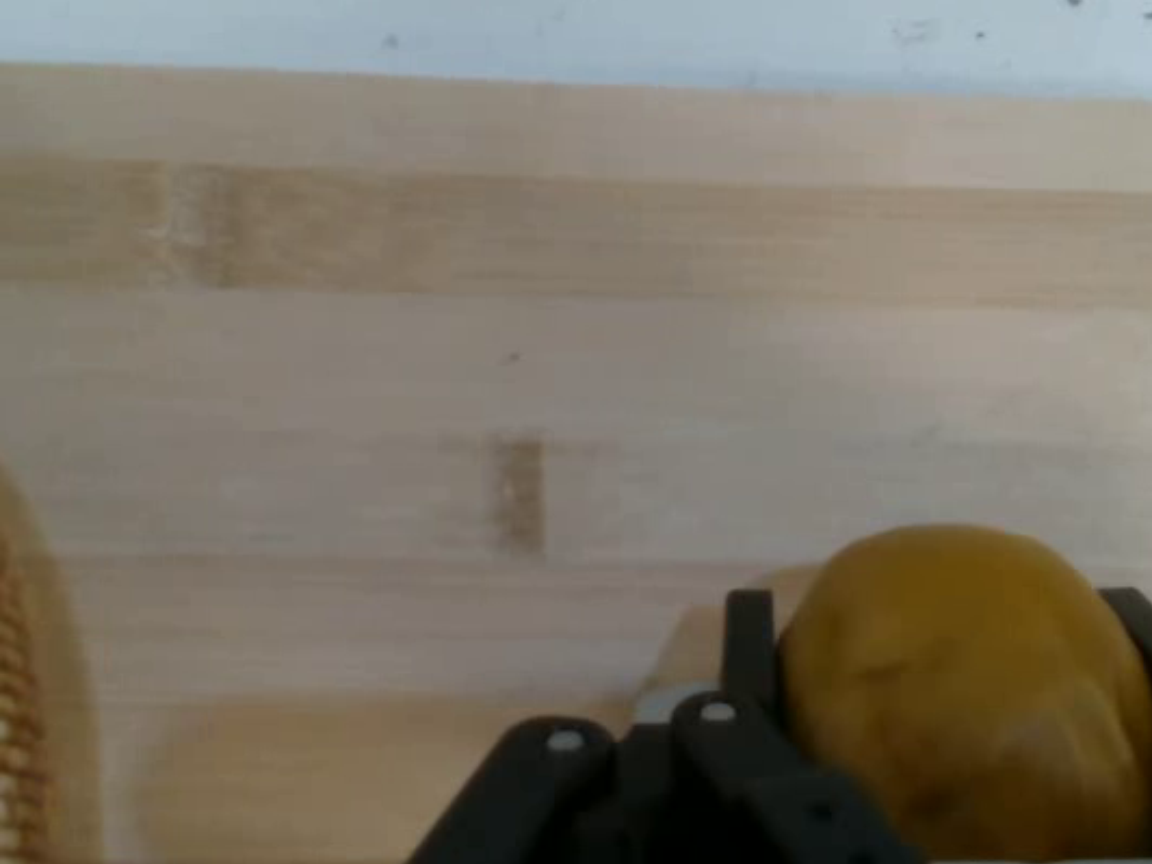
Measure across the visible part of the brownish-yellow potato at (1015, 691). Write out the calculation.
Physical size ~ 4.2 cm
Opposite edges: (787, 704), (1148, 684)
Apparent size = sqrt((1148 - 787)**2 + (704 - 684)**2) = 362 px
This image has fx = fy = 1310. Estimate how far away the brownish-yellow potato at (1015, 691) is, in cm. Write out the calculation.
Distance from the camera = focal length * physical size / apparent size = 1310 * 4.2 / 362 = 15.2 cm
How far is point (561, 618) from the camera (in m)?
0.217
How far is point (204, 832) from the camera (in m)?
0.204
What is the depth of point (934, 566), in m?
0.163
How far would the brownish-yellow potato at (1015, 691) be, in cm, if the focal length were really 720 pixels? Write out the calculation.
Distance from the camera = focal length * physical size / apparent size = 720 * 4.2 / 362 = 8.4 cm
